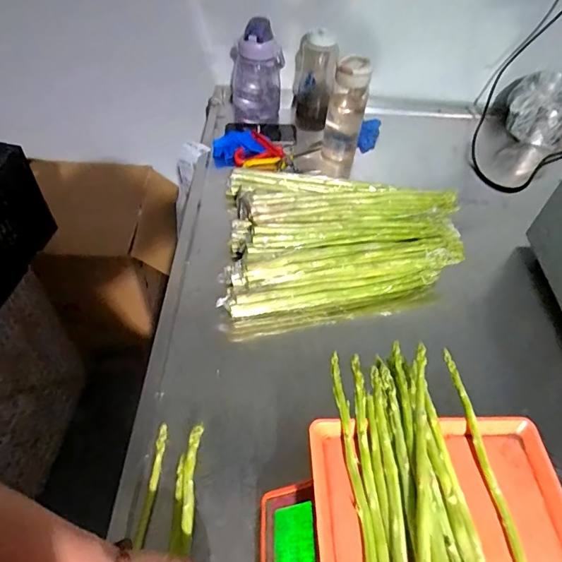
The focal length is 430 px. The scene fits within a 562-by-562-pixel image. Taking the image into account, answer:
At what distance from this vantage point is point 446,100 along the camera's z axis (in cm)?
113.2

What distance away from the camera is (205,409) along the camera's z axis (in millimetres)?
576

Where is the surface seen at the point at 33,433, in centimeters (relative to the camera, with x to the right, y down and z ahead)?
(-64.2, 39.4, 112.7)

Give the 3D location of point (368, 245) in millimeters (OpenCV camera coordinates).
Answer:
(136, -56, 679)

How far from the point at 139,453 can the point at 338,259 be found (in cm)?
37.4

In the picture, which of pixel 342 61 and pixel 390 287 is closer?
pixel 390 287

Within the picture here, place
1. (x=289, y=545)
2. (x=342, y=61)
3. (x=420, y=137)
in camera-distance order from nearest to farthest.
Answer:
(x=289, y=545) < (x=342, y=61) < (x=420, y=137)

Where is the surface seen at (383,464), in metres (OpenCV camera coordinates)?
(0.096, 0.173, 0.410)

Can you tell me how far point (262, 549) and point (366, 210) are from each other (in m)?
0.50

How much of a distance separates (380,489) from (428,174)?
40.15 inches

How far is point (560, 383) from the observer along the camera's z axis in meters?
0.65

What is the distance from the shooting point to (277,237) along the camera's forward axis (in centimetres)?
68.2

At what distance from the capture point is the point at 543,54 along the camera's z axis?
39.76 inches

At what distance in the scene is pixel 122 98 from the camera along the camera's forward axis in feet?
3.57

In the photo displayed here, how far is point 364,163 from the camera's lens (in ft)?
4.07

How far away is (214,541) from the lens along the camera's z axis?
1.548 feet

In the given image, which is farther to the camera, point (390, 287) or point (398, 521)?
point (390, 287)

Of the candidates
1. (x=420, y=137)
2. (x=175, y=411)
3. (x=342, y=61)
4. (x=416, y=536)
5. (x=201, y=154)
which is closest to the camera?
(x=416, y=536)

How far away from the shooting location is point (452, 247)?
27.13 inches

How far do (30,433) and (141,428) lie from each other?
2.537 ft

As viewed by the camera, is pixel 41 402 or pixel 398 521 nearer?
pixel 398 521

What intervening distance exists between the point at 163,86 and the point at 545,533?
1142 mm

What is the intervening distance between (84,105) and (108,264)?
398 mm
